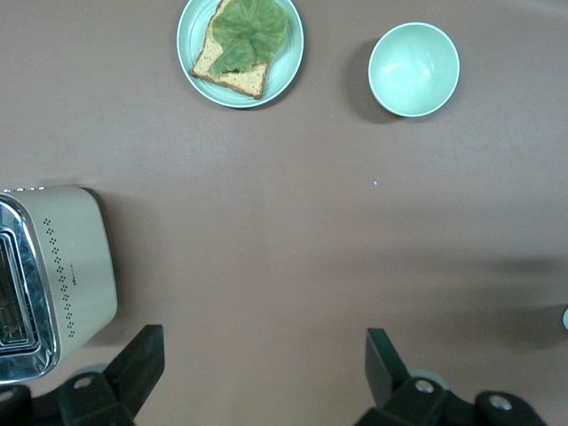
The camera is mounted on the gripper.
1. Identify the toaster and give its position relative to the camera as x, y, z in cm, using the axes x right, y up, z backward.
(-30.7, -9.7, -45.7)
